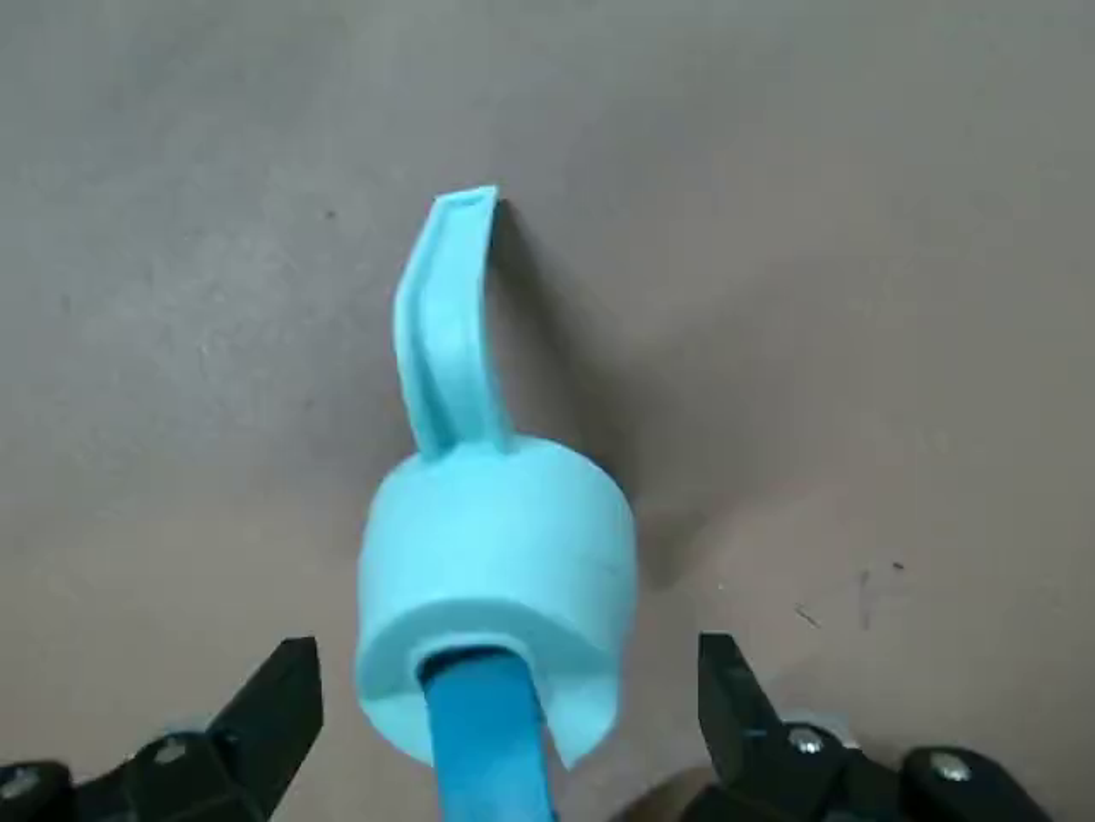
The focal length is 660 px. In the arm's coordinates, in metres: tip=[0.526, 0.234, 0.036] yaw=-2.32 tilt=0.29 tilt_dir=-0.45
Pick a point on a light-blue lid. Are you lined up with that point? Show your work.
Light-blue lid: pixel (498, 589)
Going straight down, the gripper lands at: (513, 646)
Offset right in the image ≈ 0.003 m
Offset up in the image ≈ 0.017 m
Image right, in the arm's axes = (cos(yaw), sin(yaw)) = (cos(-2.32), sin(-2.32)) = (-0.681, -0.732)
Image up, in the arm's axes = (-sin(yaw), cos(yaw)) = (0.732, -0.681)
Move = offset right * image right + offset up * image up = 0.003 * (-0.681, -0.732) + 0.017 * (0.732, -0.681) = (0.010, -0.014) m
New position = tip + move = (0.526, 0.234) + (0.010, -0.014) = (0.536, 0.220) m
Length of the move = sqrt(0.010^2 + (-0.014)^2) = 0.017 m
Lined up (within 0.02 m)? 0.017 < 0.02, so yes
